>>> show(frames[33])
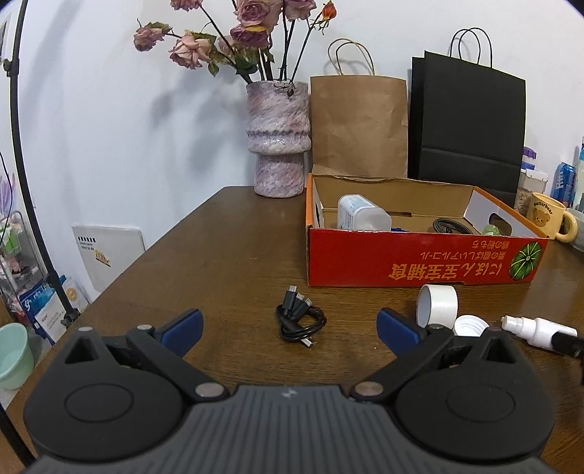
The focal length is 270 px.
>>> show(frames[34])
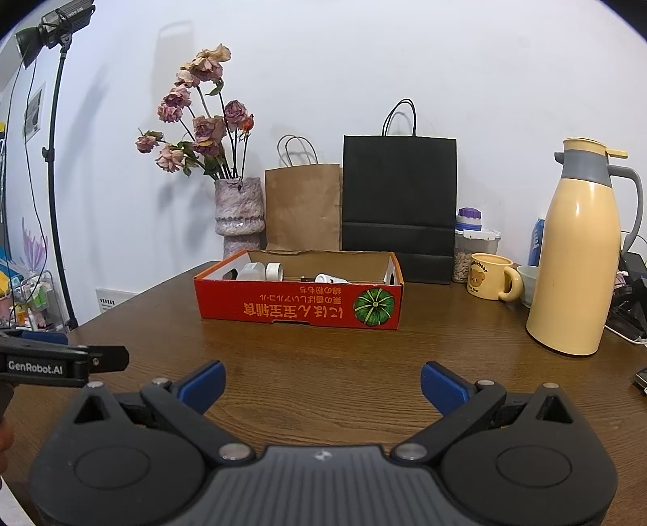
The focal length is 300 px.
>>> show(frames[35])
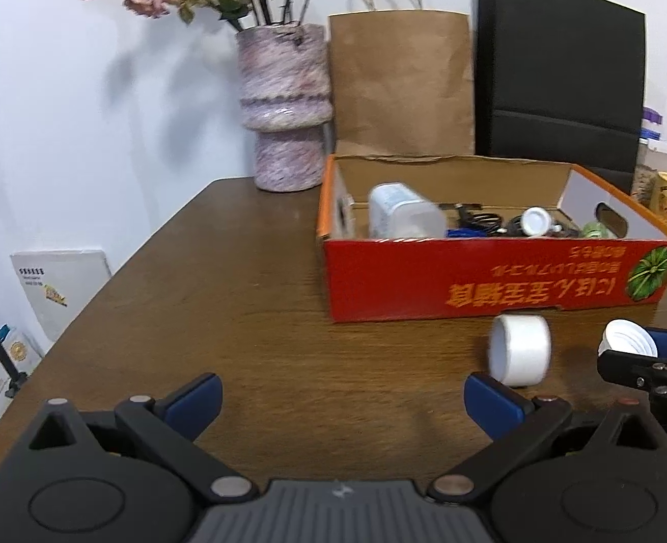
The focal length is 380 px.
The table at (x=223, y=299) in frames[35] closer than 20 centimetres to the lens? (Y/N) N
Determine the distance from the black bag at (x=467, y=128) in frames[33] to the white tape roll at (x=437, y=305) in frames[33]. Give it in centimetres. Roughly 42.1 centimetres in a straight line.
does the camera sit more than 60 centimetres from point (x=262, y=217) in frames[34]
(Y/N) Y
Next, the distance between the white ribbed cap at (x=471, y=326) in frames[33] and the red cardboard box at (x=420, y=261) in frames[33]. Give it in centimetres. The distance is about 9.0 centimetres.
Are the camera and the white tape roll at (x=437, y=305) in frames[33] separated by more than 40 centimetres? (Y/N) N
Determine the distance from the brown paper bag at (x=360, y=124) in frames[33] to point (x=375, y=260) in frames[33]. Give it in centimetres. Somewhere around 35.8 centimetres.
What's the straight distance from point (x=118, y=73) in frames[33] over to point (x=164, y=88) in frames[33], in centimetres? Close to 20.0 centimetres.
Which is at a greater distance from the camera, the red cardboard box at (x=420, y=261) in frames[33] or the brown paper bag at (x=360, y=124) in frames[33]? The brown paper bag is the more distant one.
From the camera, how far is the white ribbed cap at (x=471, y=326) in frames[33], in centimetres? Approximately 19.9 centimetres.
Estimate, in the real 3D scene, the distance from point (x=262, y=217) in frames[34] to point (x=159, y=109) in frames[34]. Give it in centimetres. Best guess: 43.0 centimetres.
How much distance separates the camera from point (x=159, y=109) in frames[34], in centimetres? Roughly 59.5 centimetres.
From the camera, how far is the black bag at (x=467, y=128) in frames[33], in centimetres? Maybe 41.9 centimetres.
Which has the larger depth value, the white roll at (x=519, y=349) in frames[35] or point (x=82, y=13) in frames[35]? Point (x=82, y=13) in frames[35] is the more distant one.
